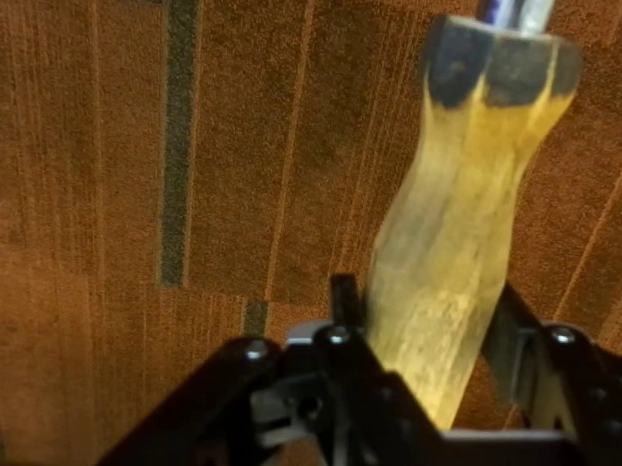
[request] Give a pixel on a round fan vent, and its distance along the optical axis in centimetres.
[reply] I can't tell, because I don't see any round fan vent.
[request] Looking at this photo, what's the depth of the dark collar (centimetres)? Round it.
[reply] The estimated depth of the dark collar from the camera is 12 cm.
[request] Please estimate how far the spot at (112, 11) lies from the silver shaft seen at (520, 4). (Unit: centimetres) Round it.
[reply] The 3D distance between the spot at (112, 11) and the silver shaft seen at (520, 4) comes to 92 cm.
